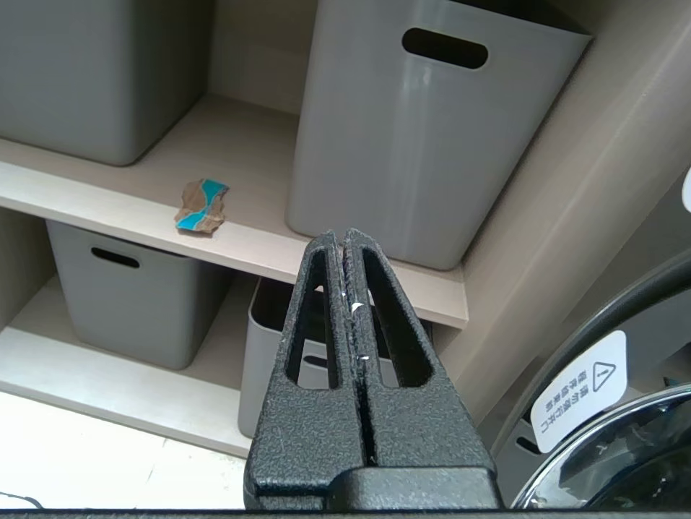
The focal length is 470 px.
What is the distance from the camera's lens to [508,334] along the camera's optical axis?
1.601ft

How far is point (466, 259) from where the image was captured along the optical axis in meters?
0.61

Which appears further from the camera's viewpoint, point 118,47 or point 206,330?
point 206,330

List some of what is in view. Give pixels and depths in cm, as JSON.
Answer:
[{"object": "white warning label", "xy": [578, 382], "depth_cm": 32.2}]

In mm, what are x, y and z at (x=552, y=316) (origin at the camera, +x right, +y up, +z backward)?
(194, -55, -462)

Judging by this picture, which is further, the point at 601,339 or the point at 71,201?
the point at 71,201

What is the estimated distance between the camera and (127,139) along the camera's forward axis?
23.68 inches

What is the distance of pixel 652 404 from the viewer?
270mm

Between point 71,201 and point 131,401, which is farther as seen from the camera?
point 131,401

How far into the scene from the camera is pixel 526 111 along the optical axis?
46.0 cm

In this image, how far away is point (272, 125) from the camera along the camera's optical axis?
2.789 feet

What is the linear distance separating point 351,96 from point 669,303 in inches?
12.62

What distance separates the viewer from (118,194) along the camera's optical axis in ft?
1.92

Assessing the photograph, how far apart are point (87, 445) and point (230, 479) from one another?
0.836 feet

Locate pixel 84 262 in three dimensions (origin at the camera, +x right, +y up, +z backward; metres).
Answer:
(-0.419, -0.005, -0.716)

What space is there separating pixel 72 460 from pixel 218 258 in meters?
0.50

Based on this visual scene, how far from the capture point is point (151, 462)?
0.78m

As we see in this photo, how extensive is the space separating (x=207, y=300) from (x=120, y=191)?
31.0cm
